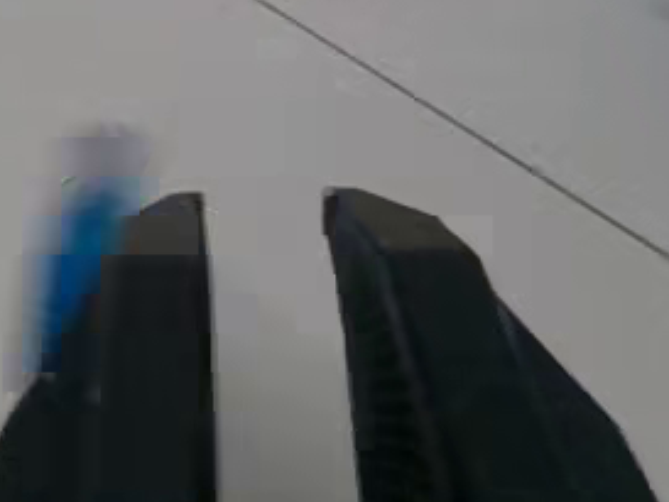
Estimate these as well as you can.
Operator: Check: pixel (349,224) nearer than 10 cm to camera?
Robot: Yes
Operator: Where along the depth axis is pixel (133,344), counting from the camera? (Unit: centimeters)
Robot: Approx. 6.9 cm
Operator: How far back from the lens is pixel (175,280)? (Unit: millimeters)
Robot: Approx. 76 mm
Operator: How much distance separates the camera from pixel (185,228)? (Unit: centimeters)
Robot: Approx. 8.3 cm
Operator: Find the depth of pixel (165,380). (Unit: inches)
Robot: Approx. 2.6 in
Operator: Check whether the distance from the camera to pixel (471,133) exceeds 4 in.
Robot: Yes
